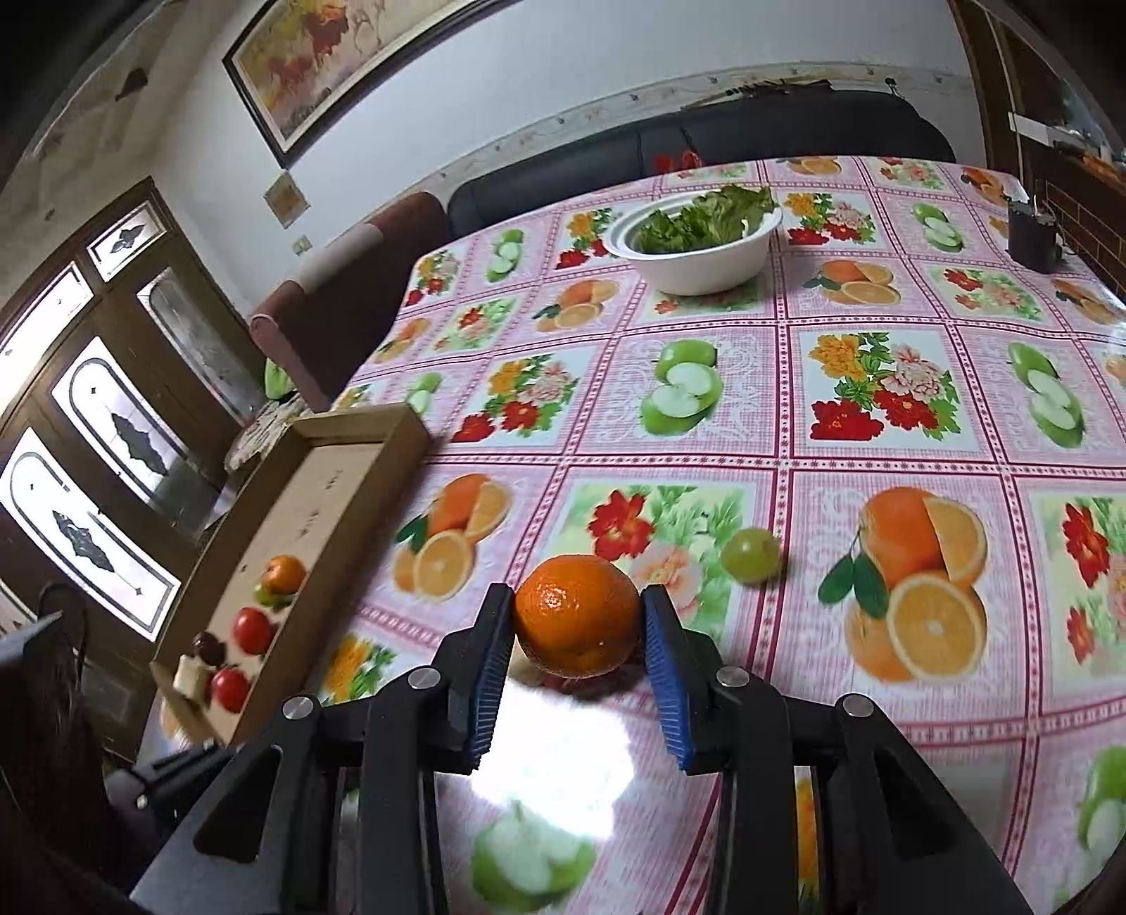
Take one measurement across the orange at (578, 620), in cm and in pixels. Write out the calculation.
Physical size: about 3.3 cm
Opposite edges: (578, 554), (578, 677)
Size in the image = 677 - 554 = 123 px
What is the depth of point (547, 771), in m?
0.14
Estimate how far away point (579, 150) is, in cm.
118.3
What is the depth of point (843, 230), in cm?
30.0
